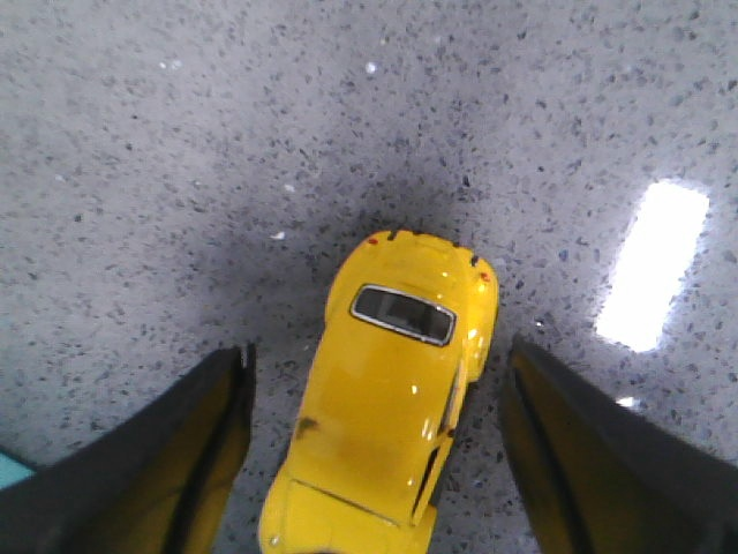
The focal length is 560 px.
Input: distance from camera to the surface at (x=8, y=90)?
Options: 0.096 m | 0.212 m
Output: 0.212 m
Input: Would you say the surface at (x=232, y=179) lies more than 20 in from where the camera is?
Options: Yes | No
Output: No
